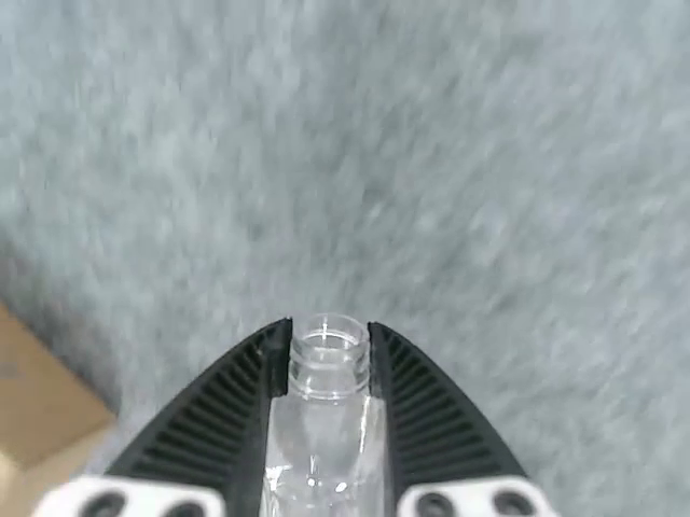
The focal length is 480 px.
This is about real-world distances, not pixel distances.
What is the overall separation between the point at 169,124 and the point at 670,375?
213mm

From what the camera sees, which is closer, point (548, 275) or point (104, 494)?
point (104, 494)

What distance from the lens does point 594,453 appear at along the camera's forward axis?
0.179 metres

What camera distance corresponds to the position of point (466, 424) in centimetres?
9.4

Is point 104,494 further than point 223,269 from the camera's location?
No

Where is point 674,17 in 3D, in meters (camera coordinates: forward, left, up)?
(0.168, -0.111, 0.084)

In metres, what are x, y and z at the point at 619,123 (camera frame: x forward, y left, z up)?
(0.173, -0.094, 0.048)

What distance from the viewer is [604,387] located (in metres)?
0.178

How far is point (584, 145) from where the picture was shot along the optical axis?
0.176 metres

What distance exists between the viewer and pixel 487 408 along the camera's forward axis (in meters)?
0.185

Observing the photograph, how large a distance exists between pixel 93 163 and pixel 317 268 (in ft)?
0.346

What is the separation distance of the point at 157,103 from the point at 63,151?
0.048 meters

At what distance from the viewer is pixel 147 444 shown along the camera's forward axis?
0.085m

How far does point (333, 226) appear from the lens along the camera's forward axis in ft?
0.625

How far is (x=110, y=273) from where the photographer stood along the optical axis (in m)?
0.206

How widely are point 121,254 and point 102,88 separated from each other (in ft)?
0.227

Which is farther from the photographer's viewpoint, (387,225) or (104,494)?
(387,225)

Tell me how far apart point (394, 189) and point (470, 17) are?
68 mm

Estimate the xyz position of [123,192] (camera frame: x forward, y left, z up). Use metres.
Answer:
(0.204, 0.097, 0.028)

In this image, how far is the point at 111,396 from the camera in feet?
0.683

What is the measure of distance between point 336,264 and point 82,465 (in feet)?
0.456
